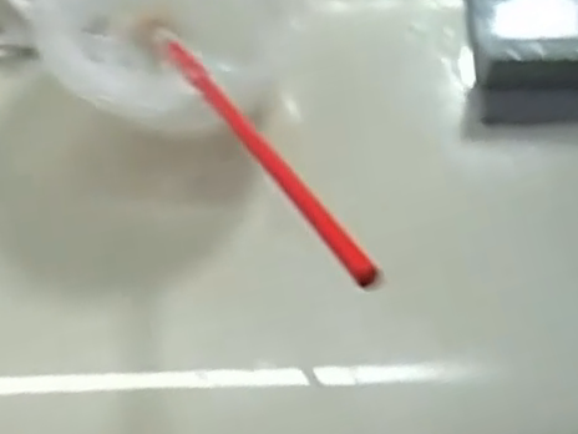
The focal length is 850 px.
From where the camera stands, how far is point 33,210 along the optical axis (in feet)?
1.242

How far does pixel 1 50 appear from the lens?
41.8cm

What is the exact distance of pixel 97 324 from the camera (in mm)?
373

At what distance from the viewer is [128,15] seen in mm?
402

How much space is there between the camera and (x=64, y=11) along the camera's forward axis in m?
0.356

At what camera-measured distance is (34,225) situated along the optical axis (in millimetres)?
379

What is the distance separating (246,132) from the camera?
0.287 metres

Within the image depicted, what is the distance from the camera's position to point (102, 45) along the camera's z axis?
388 mm
